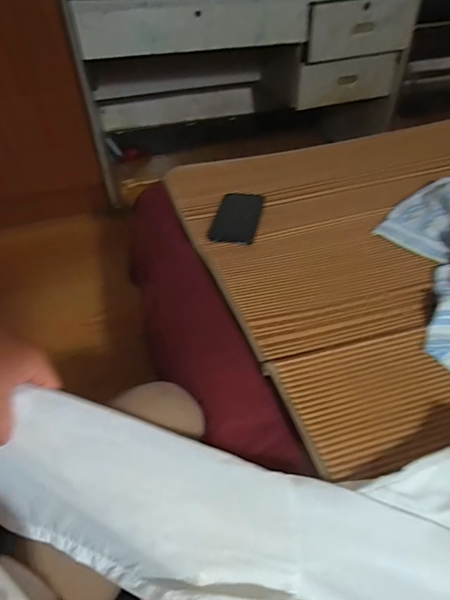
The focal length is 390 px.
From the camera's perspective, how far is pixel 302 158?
2.812 feet

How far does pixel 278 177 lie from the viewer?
80.3cm

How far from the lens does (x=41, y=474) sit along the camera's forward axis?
0.374 m

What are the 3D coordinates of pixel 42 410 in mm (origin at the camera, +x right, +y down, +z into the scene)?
(-180, 109, 386)

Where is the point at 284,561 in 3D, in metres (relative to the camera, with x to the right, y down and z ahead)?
(0.048, 0.211, 0.315)

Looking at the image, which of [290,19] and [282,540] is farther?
[290,19]

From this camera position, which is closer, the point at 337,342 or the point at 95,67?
the point at 337,342

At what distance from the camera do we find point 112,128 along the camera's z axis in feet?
5.930

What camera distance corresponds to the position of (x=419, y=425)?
43.2cm

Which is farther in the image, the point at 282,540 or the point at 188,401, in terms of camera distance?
the point at 188,401

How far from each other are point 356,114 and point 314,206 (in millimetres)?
1052

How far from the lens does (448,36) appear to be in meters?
1.654

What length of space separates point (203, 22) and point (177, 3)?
86 mm

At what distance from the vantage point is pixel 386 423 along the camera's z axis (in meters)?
0.434

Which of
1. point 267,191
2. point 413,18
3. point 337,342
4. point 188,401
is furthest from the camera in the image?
point 413,18

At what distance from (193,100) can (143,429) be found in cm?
173.1

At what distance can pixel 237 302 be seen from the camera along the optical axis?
21.48 inches

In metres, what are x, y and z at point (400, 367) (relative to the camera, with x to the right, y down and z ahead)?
(0.219, 0.085, 0.486)

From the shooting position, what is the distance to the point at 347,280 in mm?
590

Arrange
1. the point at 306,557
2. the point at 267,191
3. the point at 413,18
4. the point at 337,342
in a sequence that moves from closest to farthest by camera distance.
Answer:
the point at 306,557
the point at 337,342
the point at 267,191
the point at 413,18

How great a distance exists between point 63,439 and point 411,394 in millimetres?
387

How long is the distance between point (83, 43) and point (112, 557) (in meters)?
1.249

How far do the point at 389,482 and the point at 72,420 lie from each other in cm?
30.5
